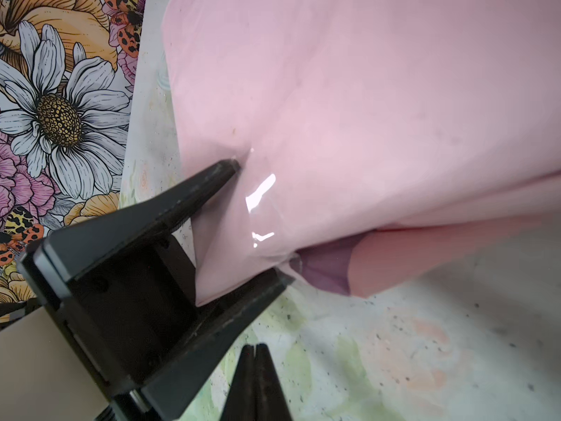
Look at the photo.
1. Out of the spot at pixel (12, 114) and the spot at pixel (313, 211), which is closer in? Reply in plain English.
Of the spot at pixel (313, 211) and the spot at pixel (12, 114), the one nearer the lens is the spot at pixel (313, 211).
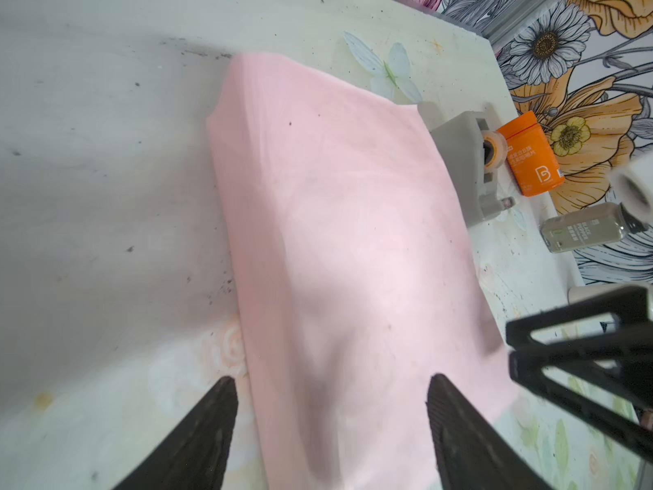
2. Out of the spot at pixel (119, 128) and the spot at pixel (54, 217), which is closer in? Reply in plain English.
Of the spot at pixel (54, 217) and the spot at pixel (119, 128), the one nearer the lens is the spot at pixel (54, 217).
